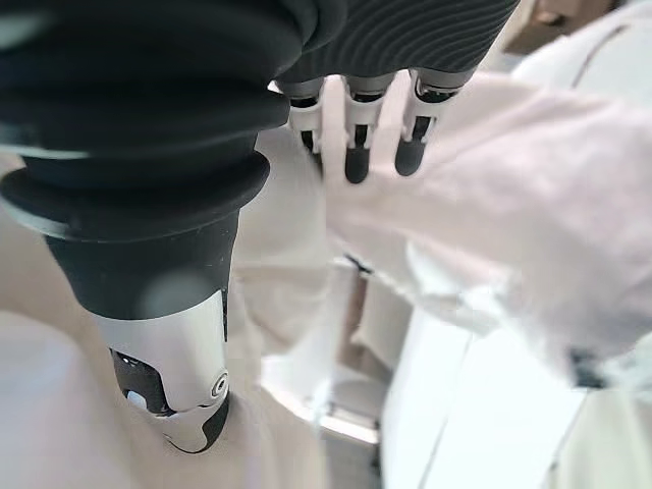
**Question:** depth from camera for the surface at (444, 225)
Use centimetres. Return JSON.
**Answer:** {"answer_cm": 16.7}

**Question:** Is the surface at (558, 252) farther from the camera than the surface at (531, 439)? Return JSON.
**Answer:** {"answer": false}

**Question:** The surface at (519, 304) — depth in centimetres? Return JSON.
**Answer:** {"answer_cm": 15.8}

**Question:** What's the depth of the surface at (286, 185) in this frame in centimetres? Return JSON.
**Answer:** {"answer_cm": 14.1}

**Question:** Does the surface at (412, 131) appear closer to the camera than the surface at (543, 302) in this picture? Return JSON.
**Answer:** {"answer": true}

